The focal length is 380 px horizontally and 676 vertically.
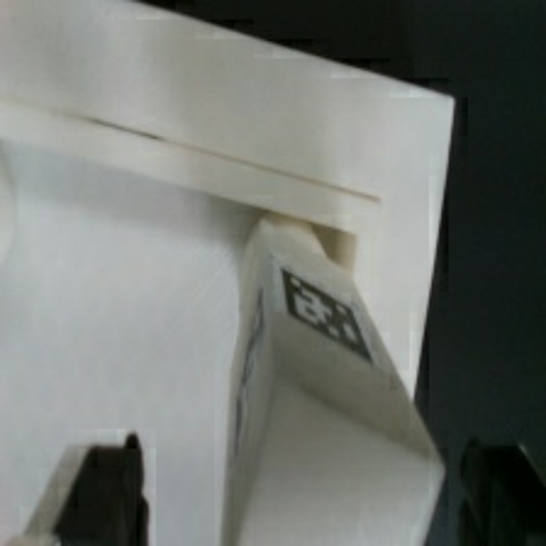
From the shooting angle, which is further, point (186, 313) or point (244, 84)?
point (186, 313)

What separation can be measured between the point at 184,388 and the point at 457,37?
5.01 inches

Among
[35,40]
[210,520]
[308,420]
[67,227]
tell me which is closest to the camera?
[308,420]

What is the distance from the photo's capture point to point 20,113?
4.27 inches

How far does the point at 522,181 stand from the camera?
0.153 metres

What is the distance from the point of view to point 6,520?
151 millimetres

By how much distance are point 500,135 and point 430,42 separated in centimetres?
3.6

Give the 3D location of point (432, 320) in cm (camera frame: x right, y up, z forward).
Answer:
(6.4, -1.2, 15.9)

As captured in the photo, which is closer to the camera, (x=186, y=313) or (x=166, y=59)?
(x=166, y=59)

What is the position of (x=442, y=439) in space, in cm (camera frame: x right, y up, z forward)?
(7.2, -4.2, 16.7)

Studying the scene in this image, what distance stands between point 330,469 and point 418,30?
4.37 inches

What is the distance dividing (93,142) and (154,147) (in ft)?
0.056

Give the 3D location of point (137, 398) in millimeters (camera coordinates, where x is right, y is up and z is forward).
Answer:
(-54, -29, 151)

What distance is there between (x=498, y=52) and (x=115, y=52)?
133mm

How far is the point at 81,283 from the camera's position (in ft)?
0.467

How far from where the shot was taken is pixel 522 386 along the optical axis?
167mm

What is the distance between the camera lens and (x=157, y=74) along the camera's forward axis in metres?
0.110

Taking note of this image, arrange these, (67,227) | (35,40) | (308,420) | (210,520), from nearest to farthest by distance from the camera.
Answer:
(308,420)
(35,40)
(67,227)
(210,520)

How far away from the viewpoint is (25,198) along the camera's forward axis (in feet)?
0.447

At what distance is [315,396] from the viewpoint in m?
0.063

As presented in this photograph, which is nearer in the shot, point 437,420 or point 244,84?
point 244,84

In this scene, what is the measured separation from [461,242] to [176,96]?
0.114 m

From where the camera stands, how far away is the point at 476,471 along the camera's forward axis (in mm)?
80
